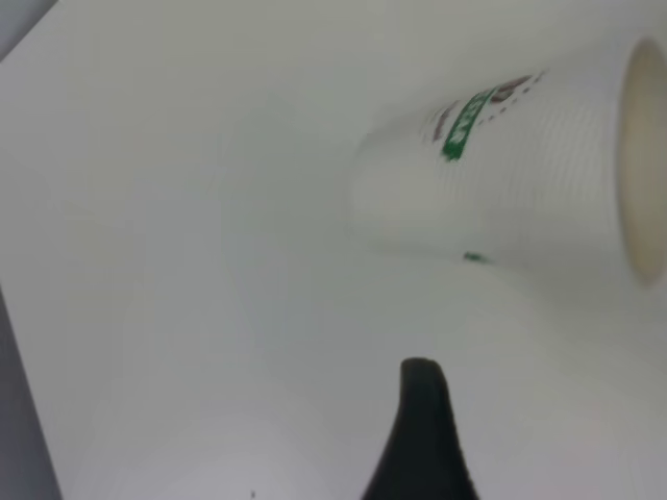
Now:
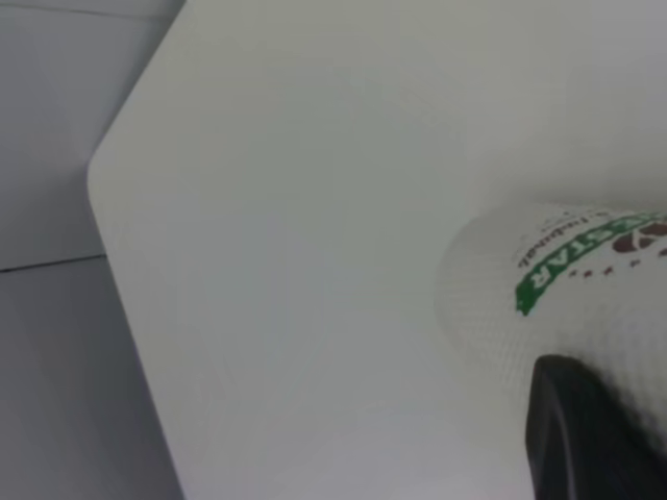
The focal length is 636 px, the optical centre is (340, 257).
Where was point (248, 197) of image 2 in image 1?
[154, 133]
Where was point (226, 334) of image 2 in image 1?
[121, 254]
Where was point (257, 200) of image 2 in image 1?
[163, 135]
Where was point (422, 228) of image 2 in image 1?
[306, 152]
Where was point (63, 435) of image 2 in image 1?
out of view
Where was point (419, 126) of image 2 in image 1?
[308, 77]
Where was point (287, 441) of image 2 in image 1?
[176, 338]
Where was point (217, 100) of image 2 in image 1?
[129, 51]
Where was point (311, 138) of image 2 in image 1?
[218, 84]
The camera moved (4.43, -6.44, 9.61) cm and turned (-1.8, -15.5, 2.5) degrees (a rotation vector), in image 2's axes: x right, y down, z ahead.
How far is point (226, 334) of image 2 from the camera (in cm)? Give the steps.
Match in image 1: (121, 254)
Lens distortion: small
With the camera's turn undone = (121, 254) rotated by (1.8, 15.5, -2.5) degrees = (301, 240)
Parallax in y = 240 − 334 = -94 px
Pixels from centre = 240 − 257 = -17 px
Depth = (focal length × move down − pixels from centre × move ahead) ÷ parallax = (636 × (-6.44) − (-17) × 9.61) ÷ (-94) = (-4095.84 − (-163.37)) ÷ (-94) = -3932.47 ÷ (-94) = 41.8 cm
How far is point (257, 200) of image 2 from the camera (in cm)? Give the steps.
Match in image 1: (163, 135)
Lens distortion: small
With the camera's turn undone = (163, 135) rotated by (1.8, 15.5, -2.5) degrees = (333, 123)
Parallax in y = 123 − 200 = -77 px
Pixels from centre = 123 − 257 = -134 px
Depth = (focal length × move down − pixels from centre × move ahead) ÷ parallax = (636 × (-6.44) − (-134) × 9.61) ÷ (-77) = (-4095.84 − (-1287.74)) ÷ (-77) = -2808.1 ÷ (-77) = 36.5 cm
